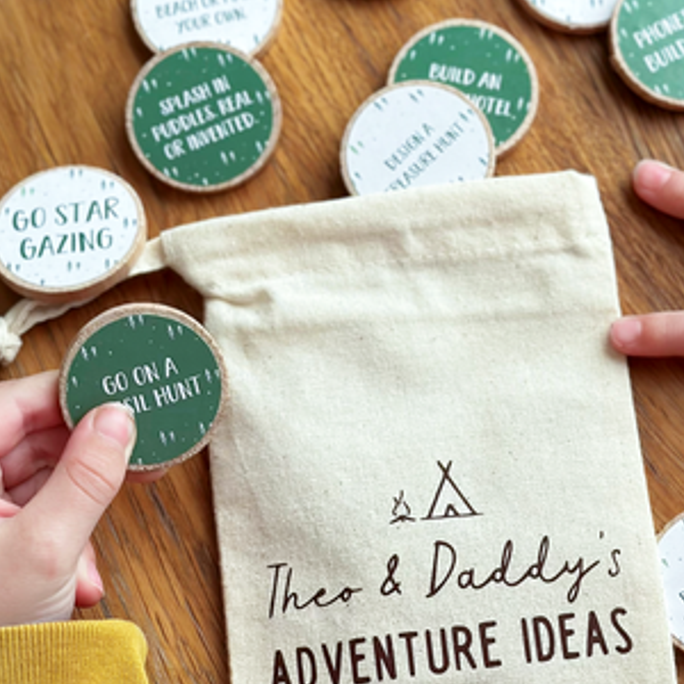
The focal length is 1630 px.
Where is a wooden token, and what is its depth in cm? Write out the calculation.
Pixel: (149, 379)
Endpoints: (80, 331), (215, 425)
Size in the image = sqrt((215 - 80)^2 + (425 - 331)^2) = 165 px
Actual size ≈ 3.8 cm
Depth = focal length * actual size / size in the image = 1630 * 3.8 / 165 = 37.5 cm
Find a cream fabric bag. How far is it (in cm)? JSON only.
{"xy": [425, 468], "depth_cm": 38.9}
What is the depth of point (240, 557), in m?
0.387
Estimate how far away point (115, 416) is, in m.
0.375
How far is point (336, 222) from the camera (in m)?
0.399
